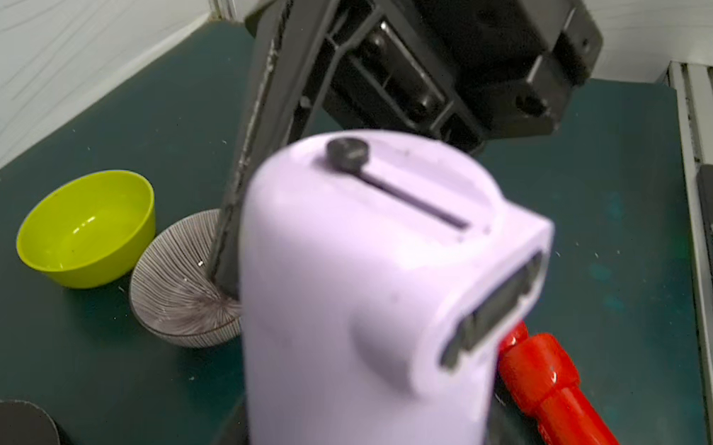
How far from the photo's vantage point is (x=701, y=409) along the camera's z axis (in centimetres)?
33.7

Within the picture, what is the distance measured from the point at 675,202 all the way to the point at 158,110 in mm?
603

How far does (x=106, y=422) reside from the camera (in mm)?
362

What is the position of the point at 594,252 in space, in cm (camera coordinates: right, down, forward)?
(20.9, 2.2, 42.3)

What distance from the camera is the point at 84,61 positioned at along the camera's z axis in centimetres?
63.8

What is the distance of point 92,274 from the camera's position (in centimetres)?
40.7

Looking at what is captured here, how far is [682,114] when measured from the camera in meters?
0.537

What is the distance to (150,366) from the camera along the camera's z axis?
0.388 metres

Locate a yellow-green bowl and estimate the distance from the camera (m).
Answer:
(88, 226), 0.467 m

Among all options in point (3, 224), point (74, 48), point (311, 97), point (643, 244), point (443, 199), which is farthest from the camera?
point (74, 48)

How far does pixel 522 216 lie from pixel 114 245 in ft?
1.536

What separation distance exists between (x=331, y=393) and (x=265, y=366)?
0.035 feet

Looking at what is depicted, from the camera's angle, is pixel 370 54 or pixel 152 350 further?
pixel 152 350

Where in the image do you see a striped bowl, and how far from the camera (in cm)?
(171, 287), 39.2 cm

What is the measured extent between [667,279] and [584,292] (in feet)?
0.231

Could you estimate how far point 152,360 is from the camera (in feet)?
1.278

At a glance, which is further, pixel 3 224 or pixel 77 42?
pixel 77 42

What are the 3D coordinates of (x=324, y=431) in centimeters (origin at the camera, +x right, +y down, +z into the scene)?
(-0.4, 2.5, 6.8)

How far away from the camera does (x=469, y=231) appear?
0.208 feet
